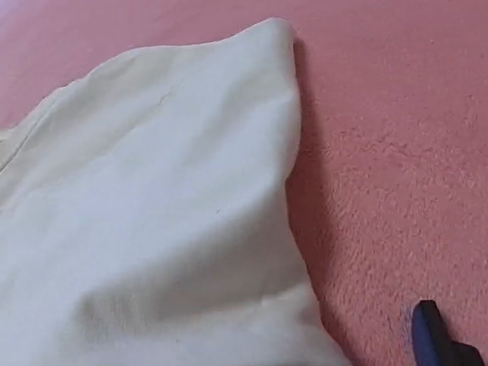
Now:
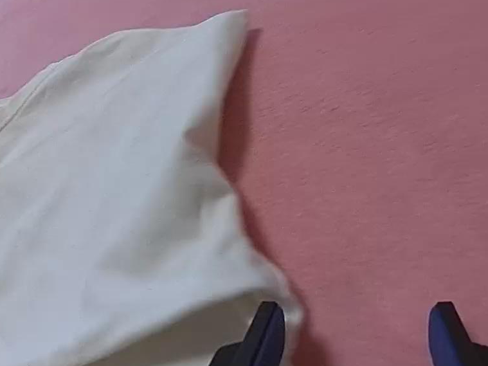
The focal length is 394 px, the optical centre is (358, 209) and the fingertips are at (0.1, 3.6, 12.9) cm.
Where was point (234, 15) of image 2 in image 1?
[279, 24]
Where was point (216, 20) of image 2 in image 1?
[255, 32]
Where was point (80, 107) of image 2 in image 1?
[92, 136]
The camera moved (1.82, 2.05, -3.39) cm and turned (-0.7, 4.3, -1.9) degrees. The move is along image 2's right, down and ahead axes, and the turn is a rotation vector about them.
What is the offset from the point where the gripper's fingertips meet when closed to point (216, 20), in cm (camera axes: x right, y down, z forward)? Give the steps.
Match in image 1: (255, 32)
Lens distortion: significant, but it mostly cancels in the depth
With the camera's turn undone = (255, 32) rotated by (0.7, -4.3, 1.9) degrees = (228, 18)
Shift in x = 228 - 216 = 12 px
Pixels from centre = 228 - 358 = -130 px
Depth = (focal length * move right - pixels from centre * move ahead) / shift = (394 * 1.82 - (-130) * (-3.39)) / 12 = (717.08 - 440.7) / 12 = 276.38 / 12 = 23.0 cm
Right of the camera ~ -9.5 cm
Down from the camera ~ -12.6 cm
Offset = (right, down, depth) - fingertips = (-9.5, -12.6, 23.0) - (0.1, 3.6, 12.9) = (-9.6, -16.2, 10.1) cm
Between the fingers? no
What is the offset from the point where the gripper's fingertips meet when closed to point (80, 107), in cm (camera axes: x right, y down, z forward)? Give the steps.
Match in image 1: (92, 136)
Lens distortion: too large to triangulate
Depth by eye ~ 20.9 cm
Right of the camera ~ -18.7 cm
Down from the camera ~ -6.8 cm
Offset = (right, down, depth) - fingertips = (-18.7, -6.8, 20.9) - (0.1, 3.6, 12.9) = (-18.8, -10.4, 8.0) cm
Between the fingers? no
